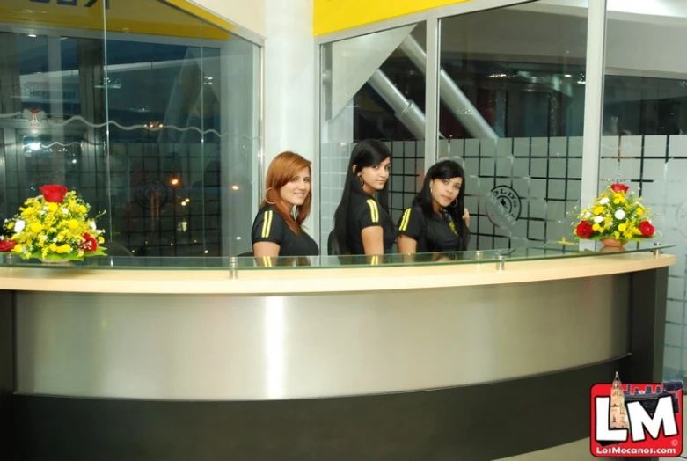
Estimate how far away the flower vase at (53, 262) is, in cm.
280.6
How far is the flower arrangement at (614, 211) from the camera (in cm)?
343.2
